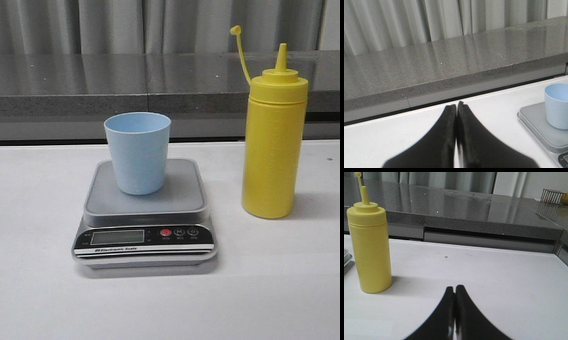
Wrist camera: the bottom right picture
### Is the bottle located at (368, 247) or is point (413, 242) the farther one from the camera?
Point (413, 242).

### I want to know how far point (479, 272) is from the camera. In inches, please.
About 17.9 in.

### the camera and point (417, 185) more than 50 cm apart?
Yep.

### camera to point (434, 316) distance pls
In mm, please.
About 77 mm.

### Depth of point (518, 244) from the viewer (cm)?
About 60.0 cm.

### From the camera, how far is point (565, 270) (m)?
About 0.513 m.

